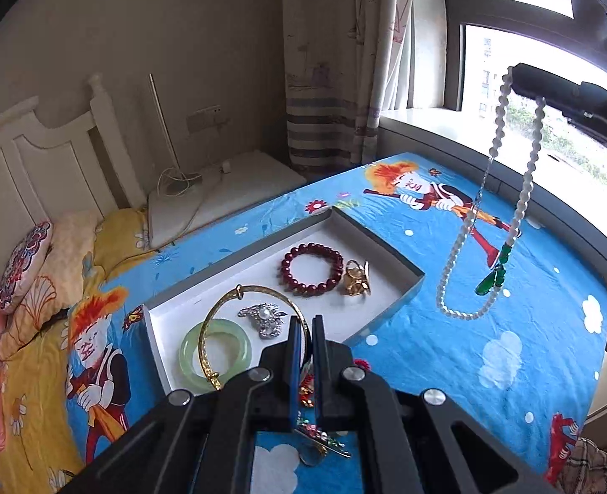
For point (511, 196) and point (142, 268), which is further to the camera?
point (511, 196)

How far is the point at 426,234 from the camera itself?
359 millimetres

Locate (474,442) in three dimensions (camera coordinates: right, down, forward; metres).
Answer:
(0.046, 0.052, 0.043)

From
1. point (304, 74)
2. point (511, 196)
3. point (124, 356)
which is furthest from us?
point (304, 74)

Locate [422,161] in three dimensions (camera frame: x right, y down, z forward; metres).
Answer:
(0.281, -0.206, 0.548)

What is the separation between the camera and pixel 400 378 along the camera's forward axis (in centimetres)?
21.2

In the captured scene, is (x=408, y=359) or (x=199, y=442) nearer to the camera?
(x=199, y=442)

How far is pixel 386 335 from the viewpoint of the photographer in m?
0.249

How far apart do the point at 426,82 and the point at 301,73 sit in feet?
1.448

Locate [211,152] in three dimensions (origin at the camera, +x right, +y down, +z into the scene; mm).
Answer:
(-388, -402, 1000)

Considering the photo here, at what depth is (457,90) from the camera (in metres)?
0.720

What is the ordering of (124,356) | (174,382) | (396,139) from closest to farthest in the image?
(174,382)
(124,356)
(396,139)

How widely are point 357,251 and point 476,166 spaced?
0.391 metres

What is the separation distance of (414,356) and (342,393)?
0.642 feet

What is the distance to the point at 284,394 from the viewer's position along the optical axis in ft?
0.231

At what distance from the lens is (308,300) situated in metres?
0.290

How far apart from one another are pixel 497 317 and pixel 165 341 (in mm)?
399

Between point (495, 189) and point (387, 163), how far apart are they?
25.7 centimetres

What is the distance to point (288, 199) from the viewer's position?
0.453 metres

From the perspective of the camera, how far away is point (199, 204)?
77.9 cm

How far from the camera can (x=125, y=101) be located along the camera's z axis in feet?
2.238

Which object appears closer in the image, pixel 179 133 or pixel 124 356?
pixel 124 356

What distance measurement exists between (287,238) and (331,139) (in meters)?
0.629
